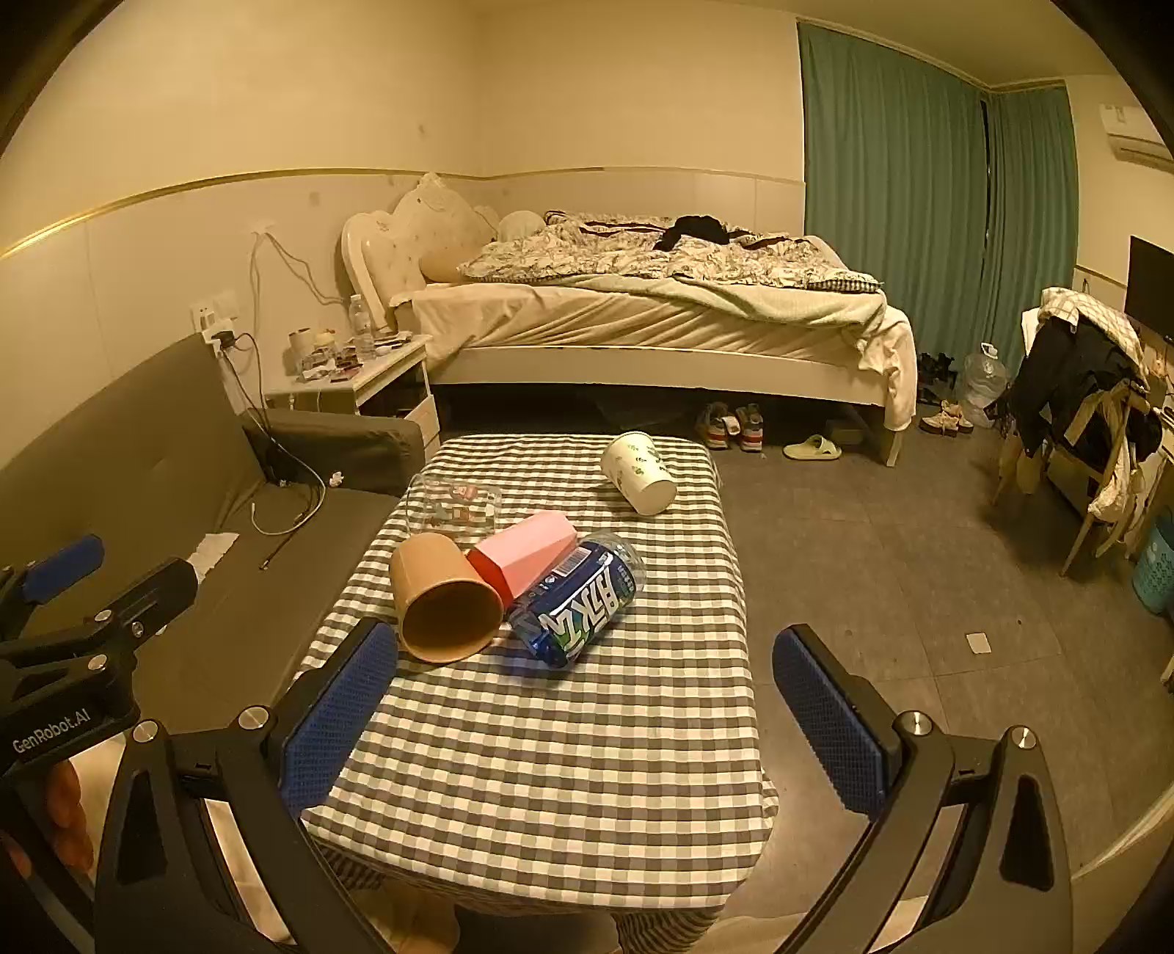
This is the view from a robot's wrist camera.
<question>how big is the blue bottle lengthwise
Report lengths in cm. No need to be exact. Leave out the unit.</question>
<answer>12</answer>
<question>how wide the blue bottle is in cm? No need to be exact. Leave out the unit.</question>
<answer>6</answer>
